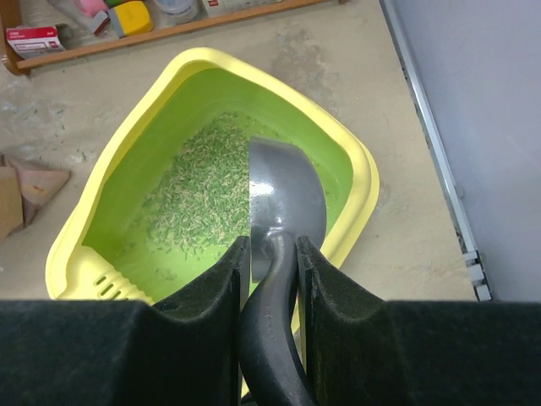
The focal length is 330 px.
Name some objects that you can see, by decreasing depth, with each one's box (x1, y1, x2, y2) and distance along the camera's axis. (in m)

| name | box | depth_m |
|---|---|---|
| red white box | [6, 26, 66, 59] | 0.448 |
| green litter box | [46, 48, 379, 304] | 0.438 |
| brown cardboard piece | [4, 156, 70, 227] | 0.436 |
| brown cardboard piece | [0, 167, 24, 242] | 0.418 |

